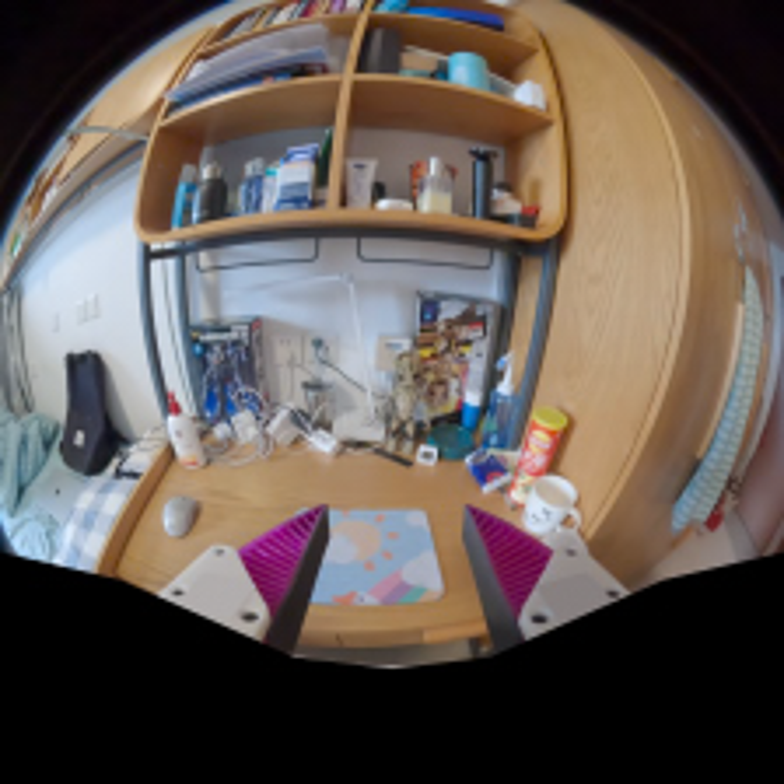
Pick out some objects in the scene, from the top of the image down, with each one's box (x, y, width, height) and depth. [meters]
black bottle: [469, 147, 28, 73], 0.421 m
white tube: [346, 158, 32, 48], 0.444 m
blue spray bottle: [238, 158, 28, 56], 0.453 m
black bottle: [192, 161, 36, 63], 0.414 m
white desk lamp: [252, 273, 133, 168], 0.827 m
blue spray bottle: [483, 354, 31, 94], 0.757 m
red chip canister: [508, 406, 59, 102], 0.503 m
white mug: [522, 476, 59, 60], 0.502 m
white computer mouse: [164, 497, 36, 42], 0.463 m
pastel mouse pad: [312, 508, 132, 98], 0.473 m

